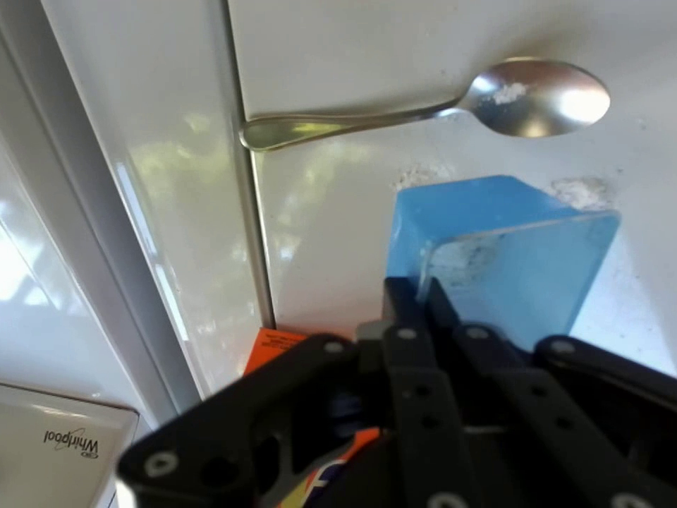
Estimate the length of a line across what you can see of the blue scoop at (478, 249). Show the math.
Physical size ≈ 7.1 cm
Edge pixels: (392, 220), (589, 288)
Size in pixels = sqrt((589 - 392)^2 + (288 - 220)^2) = 208 px
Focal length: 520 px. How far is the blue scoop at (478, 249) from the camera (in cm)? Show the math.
Distance from the camera = focal length * physical size / size in pixels = 520 * 7.1 / 208 = 17.8 cm
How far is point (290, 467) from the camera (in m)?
0.110
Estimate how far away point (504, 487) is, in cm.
8.3
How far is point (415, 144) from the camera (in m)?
0.251
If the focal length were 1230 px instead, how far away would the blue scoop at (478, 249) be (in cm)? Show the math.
Distance from the camera = focal length * physical size / size in pixels = 1230 * 7.1 / 208 = 42.0 cm
